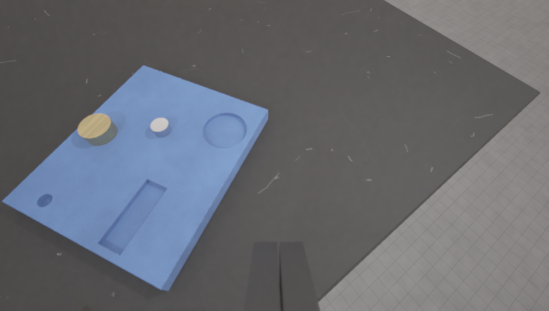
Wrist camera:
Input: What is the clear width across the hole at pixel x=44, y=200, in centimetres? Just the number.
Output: 1
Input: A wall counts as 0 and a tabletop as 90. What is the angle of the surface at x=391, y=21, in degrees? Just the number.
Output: 90
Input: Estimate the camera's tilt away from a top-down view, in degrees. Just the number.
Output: 30
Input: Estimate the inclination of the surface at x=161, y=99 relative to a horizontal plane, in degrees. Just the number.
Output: 0
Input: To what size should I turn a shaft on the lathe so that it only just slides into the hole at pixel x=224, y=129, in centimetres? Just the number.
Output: 4
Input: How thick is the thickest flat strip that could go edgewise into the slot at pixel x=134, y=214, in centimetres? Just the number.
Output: 2
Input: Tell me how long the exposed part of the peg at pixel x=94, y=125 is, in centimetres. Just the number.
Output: 1
